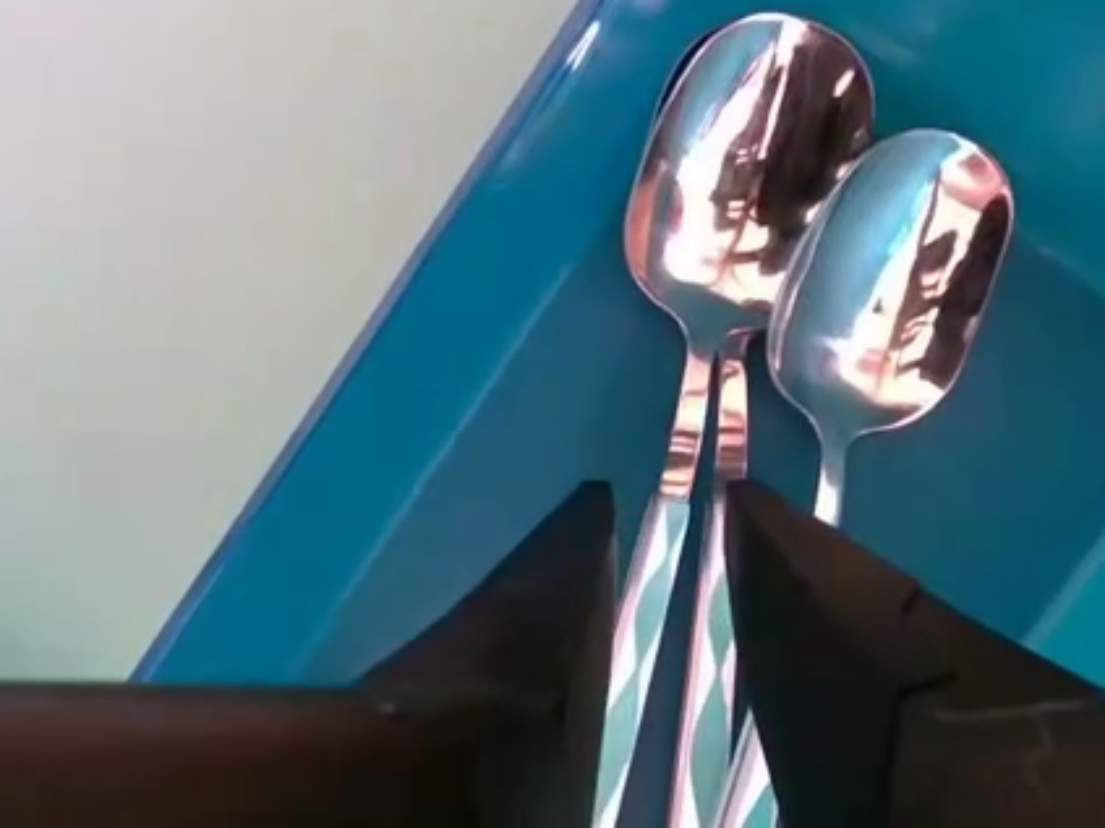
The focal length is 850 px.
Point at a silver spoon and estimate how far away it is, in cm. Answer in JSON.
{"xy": [902, 249], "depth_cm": 12.7}
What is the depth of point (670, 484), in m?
0.14
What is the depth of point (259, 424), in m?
0.16
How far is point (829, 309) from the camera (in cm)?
13.1
